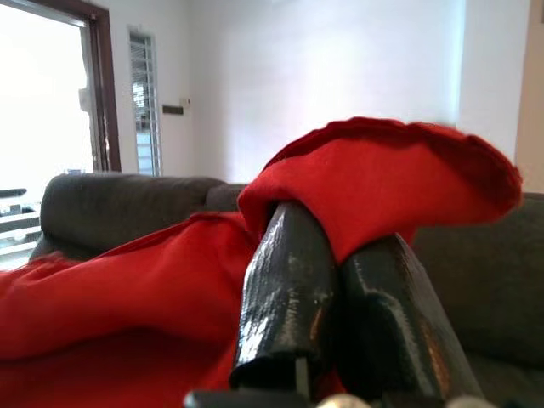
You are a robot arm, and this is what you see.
Does the point at (121,193) sit beyond the 62 in mark from the camera? Reply YES or NO.
Answer:
NO
Find the distance between the point at (198,191) and the camera.
Answer:
About 30.8 in
I need to know: is the point at (342,188) over 1 in from the camera? Reply YES or NO.
Answer:
YES
what is distance of the point at (426,387) to the camera
Answer:
About 2.4 in
From the camera, how far is the point at (487,183)?
Answer:
About 2.7 in
What depth would a depth sensor at the camera report for the point at (386,179)?
Answer:
About 2.6 in
What's the distance between the point at (342,188) and the point at (121,193)?
Answer:
About 33.2 in
